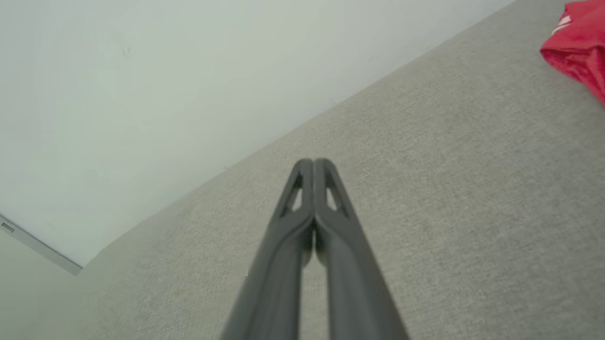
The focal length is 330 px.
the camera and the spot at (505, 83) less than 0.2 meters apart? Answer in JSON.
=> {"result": false}
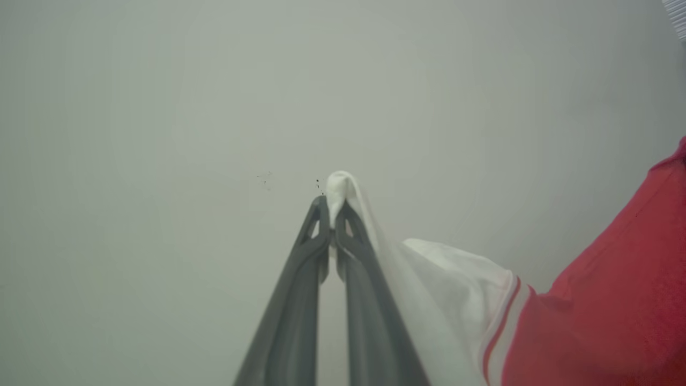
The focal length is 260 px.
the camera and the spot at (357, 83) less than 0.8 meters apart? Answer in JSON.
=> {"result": true}
